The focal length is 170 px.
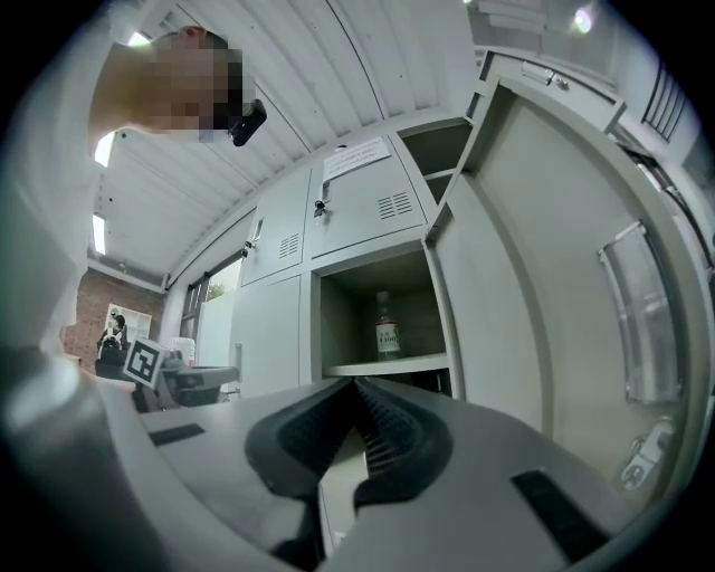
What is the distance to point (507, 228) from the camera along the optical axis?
12.0 cm

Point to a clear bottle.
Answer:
[384,327]

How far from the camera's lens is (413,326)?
0.63 m

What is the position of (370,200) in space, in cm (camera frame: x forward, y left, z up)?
(36.4, -3.0, 20.9)

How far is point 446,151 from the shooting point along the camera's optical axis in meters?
0.46

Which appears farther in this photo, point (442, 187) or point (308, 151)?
point (308, 151)

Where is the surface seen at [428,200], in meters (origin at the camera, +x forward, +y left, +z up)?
(0.307, -0.145, 0.184)

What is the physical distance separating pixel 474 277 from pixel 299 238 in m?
0.40

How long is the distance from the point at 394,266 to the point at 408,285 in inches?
6.66

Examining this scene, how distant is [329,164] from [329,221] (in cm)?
27.2

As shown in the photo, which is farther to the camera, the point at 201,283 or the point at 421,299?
the point at 201,283

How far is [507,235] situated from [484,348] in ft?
0.41

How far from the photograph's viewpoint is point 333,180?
447 millimetres

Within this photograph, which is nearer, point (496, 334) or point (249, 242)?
point (496, 334)

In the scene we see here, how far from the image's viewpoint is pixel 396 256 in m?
0.33

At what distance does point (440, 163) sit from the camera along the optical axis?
50.3 cm

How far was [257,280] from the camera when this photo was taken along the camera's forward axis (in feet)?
1.46

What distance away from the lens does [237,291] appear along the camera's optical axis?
1.561 ft
